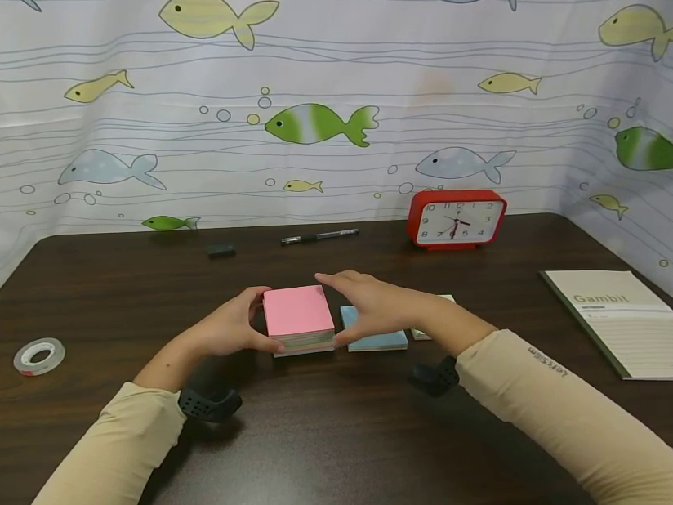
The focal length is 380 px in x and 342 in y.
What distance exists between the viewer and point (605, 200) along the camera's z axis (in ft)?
2.350

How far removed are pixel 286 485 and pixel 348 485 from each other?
0.058 meters

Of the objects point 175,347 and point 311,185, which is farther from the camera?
point 311,185

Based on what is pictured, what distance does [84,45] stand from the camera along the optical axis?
1.420 ft

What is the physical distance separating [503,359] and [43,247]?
71.6 cm

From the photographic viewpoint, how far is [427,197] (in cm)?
62.6

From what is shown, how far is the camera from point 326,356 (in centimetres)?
47.8

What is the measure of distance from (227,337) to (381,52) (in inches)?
17.78

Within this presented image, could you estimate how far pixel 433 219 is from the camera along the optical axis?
656mm

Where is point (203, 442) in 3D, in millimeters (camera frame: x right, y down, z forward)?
(-134, 213, 370)

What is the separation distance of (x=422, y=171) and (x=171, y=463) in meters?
0.600

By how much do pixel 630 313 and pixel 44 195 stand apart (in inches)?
34.94

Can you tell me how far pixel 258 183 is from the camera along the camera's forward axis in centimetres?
63.6

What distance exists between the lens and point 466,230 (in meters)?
0.683

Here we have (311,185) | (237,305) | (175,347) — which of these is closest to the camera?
(175,347)

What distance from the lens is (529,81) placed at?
597 millimetres

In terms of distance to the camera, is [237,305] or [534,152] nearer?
[237,305]

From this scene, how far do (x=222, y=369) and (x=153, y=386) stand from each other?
12.2 centimetres

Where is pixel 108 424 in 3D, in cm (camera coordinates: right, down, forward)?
(-19.1, 16.0, 30.0)

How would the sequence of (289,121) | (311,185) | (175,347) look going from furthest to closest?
(311,185) > (289,121) > (175,347)

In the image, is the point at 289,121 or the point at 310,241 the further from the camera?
the point at 310,241

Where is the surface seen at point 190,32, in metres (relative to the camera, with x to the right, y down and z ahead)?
(-0.183, -0.305, 0.457)

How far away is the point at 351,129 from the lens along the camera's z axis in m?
0.597
